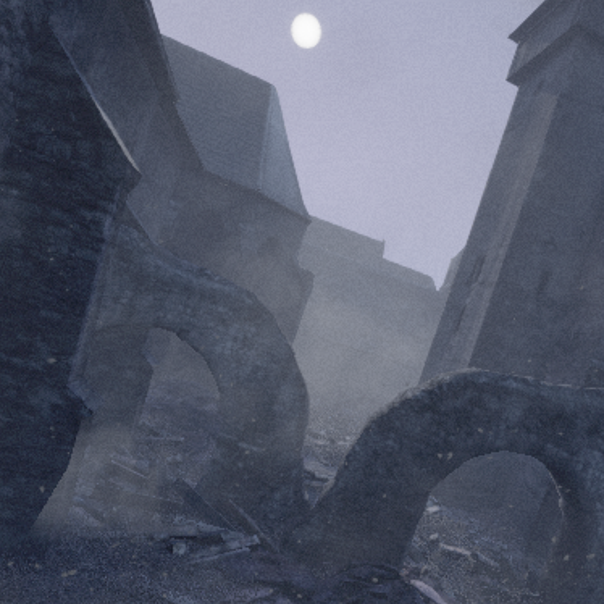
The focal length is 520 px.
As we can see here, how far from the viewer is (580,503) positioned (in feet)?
25.6

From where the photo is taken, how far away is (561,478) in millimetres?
8046

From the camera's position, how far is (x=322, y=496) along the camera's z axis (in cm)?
809

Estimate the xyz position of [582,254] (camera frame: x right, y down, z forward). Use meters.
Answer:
(8.20, -1.36, 14.42)

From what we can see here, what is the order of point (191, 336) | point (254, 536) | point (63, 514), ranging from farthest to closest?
point (191, 336) > point (254, 536) > point (63, 514)

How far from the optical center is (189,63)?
71.1ft

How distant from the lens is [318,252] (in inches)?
1585

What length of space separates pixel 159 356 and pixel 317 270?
22601mm

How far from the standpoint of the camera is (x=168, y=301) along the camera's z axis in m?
8.97

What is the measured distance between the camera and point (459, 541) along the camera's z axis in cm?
1063

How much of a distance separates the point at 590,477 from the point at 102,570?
24.2ft

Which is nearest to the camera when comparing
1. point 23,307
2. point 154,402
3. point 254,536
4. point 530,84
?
point 23,307

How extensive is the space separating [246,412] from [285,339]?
1.41 m

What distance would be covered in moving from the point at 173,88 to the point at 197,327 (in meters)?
4.46

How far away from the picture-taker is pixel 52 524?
241 inches

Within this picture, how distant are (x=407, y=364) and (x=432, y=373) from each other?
60.1 ft

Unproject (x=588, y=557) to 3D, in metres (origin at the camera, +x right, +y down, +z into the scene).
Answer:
(4.86, 4.34, 7.76)

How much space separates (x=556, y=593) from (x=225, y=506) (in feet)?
19.6

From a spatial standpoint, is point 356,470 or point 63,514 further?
point 356,470

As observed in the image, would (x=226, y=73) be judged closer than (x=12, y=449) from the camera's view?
No

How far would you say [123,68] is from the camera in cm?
872

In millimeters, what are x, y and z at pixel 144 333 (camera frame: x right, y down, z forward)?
(-2947, 682, 10397)

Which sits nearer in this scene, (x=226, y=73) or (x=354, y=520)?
(x=354, y=520)
